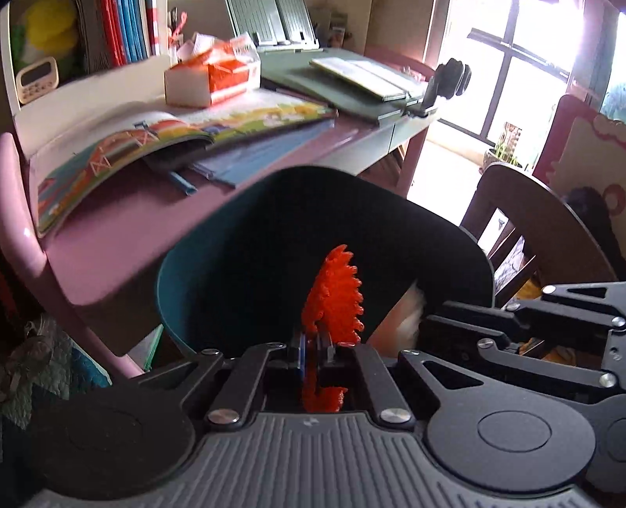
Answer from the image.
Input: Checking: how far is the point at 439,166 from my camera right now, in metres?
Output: That's 2.157 metres.
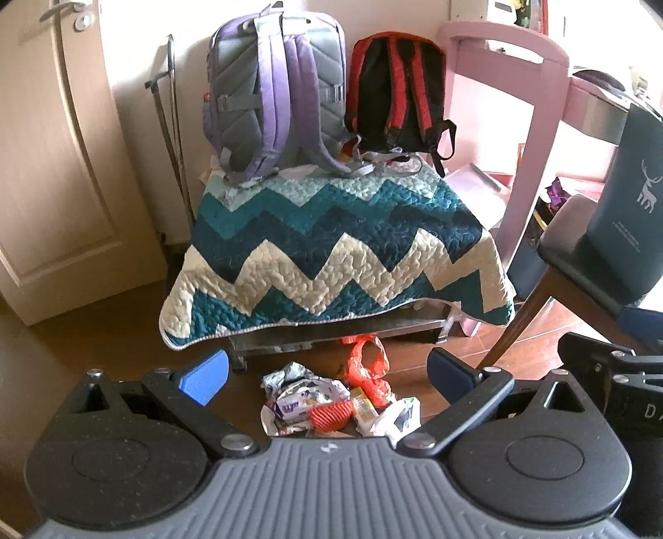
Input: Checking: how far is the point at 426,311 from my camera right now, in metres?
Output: That's 0.781 metres.
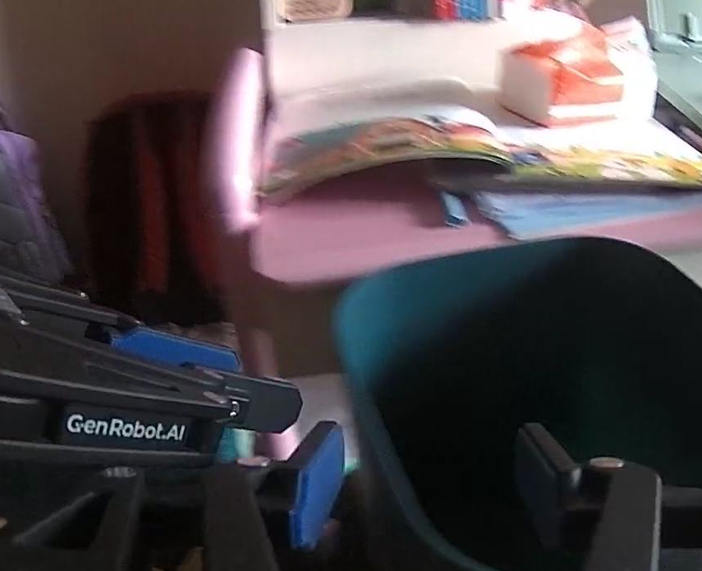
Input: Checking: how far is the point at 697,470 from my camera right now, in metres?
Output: That's 0.334 metres.
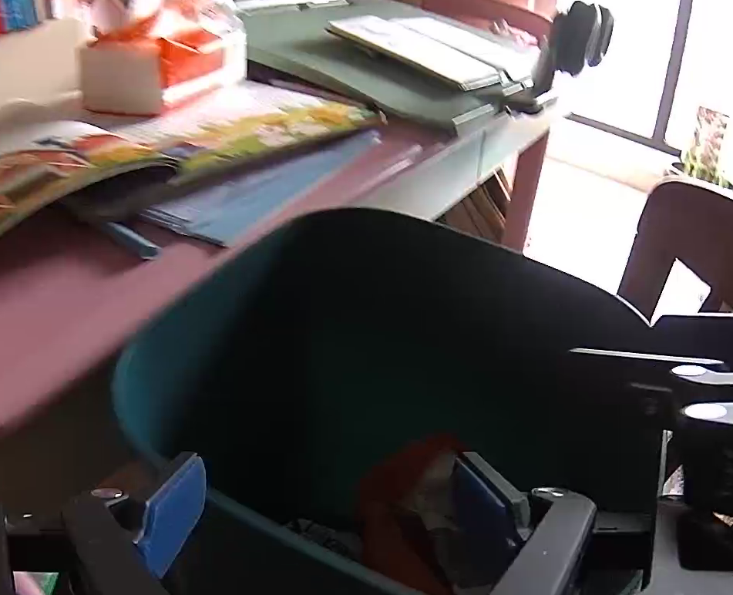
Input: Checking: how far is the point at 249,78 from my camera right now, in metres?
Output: That's 0.556 metres.
